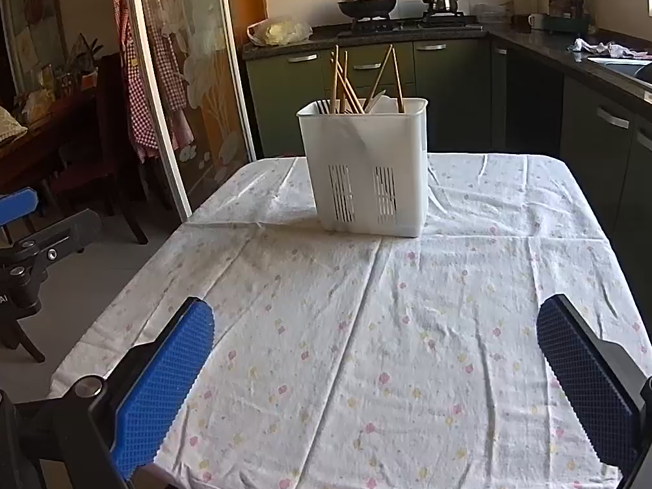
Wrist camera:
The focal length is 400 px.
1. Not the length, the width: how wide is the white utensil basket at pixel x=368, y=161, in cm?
14.1
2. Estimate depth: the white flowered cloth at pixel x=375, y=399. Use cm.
29.2
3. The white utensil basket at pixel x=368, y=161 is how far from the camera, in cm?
45.2
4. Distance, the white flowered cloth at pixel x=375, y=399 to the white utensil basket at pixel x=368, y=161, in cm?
25.7
